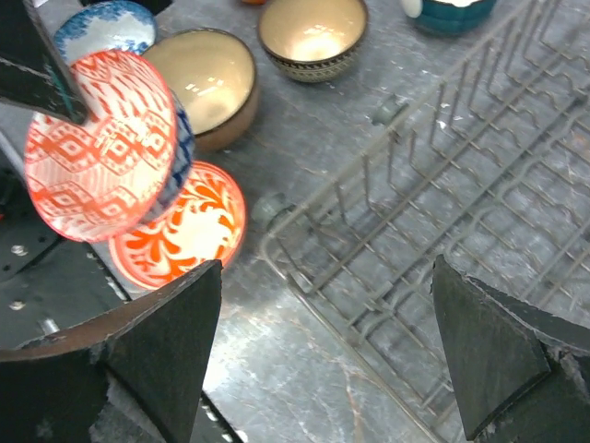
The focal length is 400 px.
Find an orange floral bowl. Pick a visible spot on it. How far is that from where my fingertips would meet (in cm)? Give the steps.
Where the fingertips would meet: pixel (326, 267), depth ≈ 15.0 cm
Orange floral bowl: pixel (195, 234), depth ≈ 36.5 cm
Ahead = object depth - fingertip depth = 36.5 - 15.0 = 21.5 cm
Right of the fingertips ≈ -12.2 cm
Down from the fingertips ≈ -0.6 cm
Distance = √(ahead² + right² + down²) = √(21.5² + (-12.2)² + (-0.6)²) = 24.7 cm
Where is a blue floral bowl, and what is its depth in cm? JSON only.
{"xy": [113, 25], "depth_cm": 44.8}
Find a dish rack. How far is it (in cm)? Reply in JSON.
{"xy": [540, 174], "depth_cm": 37.1}
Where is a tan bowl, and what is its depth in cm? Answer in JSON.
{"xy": [201, 59], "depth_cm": 41.0}
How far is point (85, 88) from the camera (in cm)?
25.8
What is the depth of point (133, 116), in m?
0.264
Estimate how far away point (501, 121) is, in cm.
39.7
